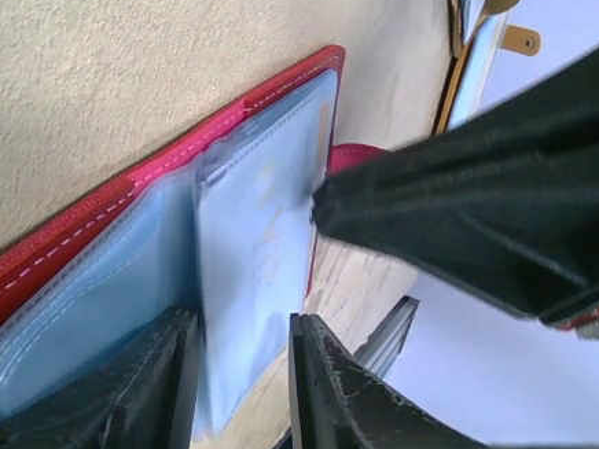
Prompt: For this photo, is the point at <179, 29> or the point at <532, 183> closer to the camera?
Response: Looking at the point at <179, 29> and the point at <532, 183>, what sits nearer the lens is the point at <179, 29>.

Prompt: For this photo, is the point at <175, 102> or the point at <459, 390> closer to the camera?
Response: Looking at the point at <175, 102> and the point at <459, 390>, what sits nearer the lens is the point at <175, 102>.

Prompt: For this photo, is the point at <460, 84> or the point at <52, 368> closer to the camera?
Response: Looking at the point at <460, 84> and the point at <52, 368>, what sits nearer the lens is the point at <52, 368>.

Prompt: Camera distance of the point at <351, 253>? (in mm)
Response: The distance from the camera to the point at <351, 253> is 322 millimetres.

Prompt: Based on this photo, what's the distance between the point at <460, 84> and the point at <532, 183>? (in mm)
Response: The distance of the point at <460, 84> from the point at <532, 183> is about 275 millimetres.

